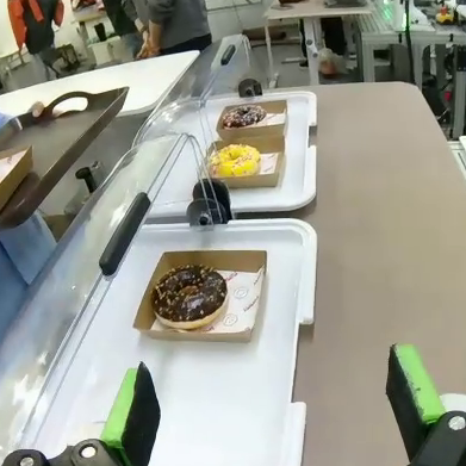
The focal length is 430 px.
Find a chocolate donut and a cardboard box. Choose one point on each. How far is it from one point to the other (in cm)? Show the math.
Chocolate donut: at (247, 115), depth ≈ 86.1 cm
Cardboard box: at (236, 323), depth ≈ 49.2 cm
Offset across the image ≈ 35.3 cm
Depth offset = 86.1 - 49.2 = 36.9 cm
Distance = √(offset across the image² + depth offset²) = √(35.3² + 36.9²) = 51.1 cm
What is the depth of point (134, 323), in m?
0.488
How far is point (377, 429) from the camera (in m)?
0.372
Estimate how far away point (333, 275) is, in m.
0.538
